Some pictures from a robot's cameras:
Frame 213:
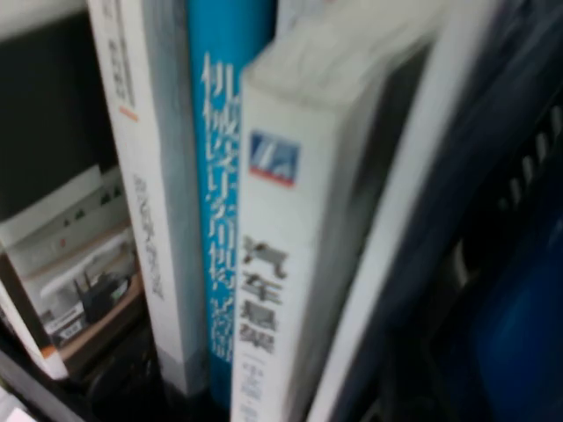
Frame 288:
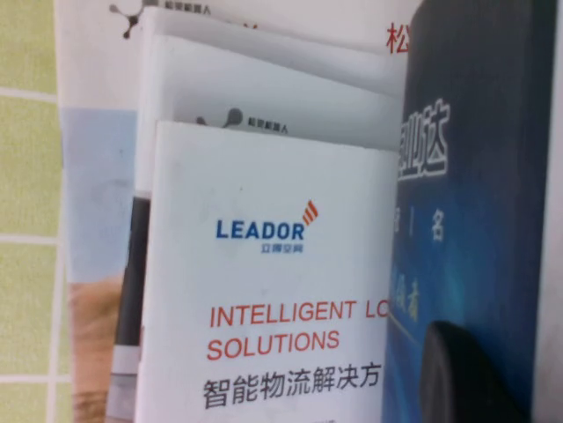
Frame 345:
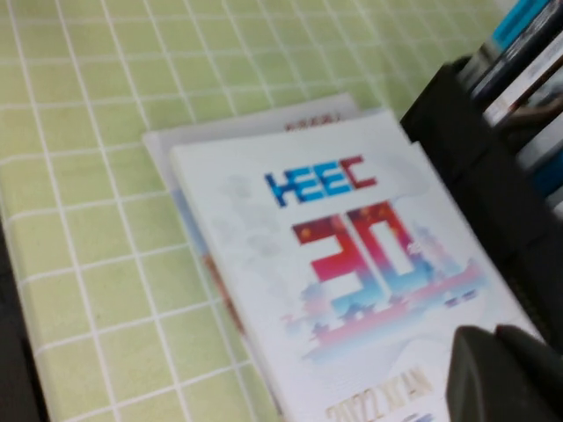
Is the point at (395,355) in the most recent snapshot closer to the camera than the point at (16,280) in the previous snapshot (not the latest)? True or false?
false
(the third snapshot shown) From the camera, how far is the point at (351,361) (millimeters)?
353 mm
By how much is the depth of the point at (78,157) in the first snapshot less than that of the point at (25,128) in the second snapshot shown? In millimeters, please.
48 mm
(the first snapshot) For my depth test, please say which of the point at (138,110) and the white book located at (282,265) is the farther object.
the point at (138,110)
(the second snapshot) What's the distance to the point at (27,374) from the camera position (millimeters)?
194 mm
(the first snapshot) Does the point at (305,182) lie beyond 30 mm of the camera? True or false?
true
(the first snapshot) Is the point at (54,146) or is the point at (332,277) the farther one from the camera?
the point at (54,146)
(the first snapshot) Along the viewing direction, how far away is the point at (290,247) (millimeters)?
77 mm
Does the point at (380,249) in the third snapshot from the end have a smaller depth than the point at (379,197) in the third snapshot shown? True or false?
true
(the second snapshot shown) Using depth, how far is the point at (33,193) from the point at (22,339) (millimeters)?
53 mm
